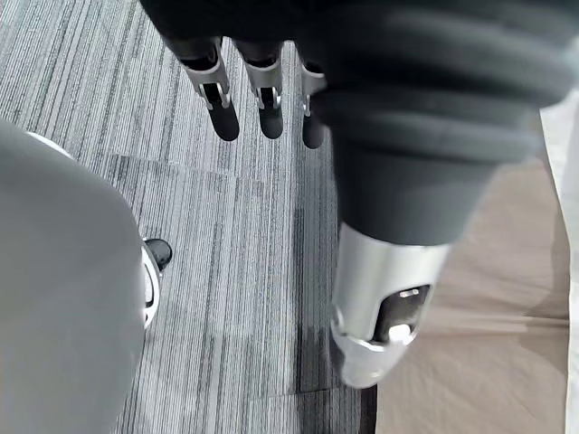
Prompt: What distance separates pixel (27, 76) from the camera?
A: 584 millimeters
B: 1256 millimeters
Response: A: 584 millimeters

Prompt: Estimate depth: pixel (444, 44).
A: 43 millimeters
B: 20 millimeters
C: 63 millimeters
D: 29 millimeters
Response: A: 43 millimeters

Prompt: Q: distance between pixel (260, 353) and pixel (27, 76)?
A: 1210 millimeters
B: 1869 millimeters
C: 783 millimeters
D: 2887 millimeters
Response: C: 783 millimeters

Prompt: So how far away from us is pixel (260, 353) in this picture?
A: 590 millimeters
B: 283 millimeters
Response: A: 590 millimeters

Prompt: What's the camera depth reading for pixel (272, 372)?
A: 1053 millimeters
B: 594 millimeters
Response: B: 594 millimeters

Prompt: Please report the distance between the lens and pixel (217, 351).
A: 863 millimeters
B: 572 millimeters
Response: B: 572 millimeters

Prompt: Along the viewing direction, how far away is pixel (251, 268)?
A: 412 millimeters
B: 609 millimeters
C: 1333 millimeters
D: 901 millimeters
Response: B: 609 millimeters

